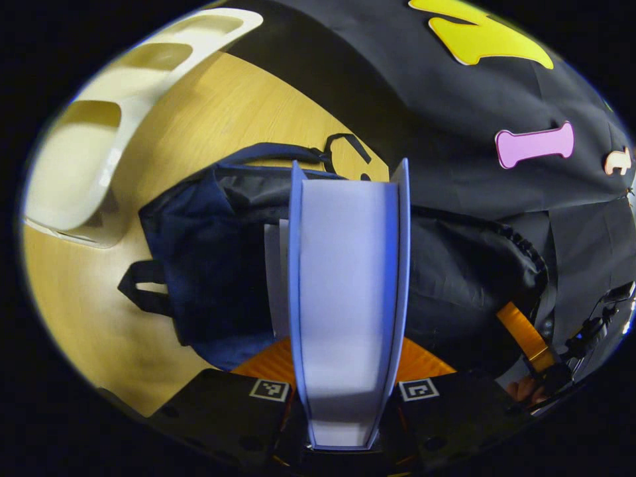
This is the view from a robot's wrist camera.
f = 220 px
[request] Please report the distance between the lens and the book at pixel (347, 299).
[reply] 3.0 inches
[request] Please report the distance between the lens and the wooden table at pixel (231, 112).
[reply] 10.0 inches
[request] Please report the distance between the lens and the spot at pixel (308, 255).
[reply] 3.1 inches
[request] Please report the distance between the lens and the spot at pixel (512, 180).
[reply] 16.6 inches
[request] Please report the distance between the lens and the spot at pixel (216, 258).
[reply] 8.5 inches
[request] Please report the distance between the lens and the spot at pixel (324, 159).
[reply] 14.1 inches
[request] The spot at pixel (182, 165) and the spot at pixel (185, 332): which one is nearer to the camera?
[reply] the spot at pixel (185, 332)
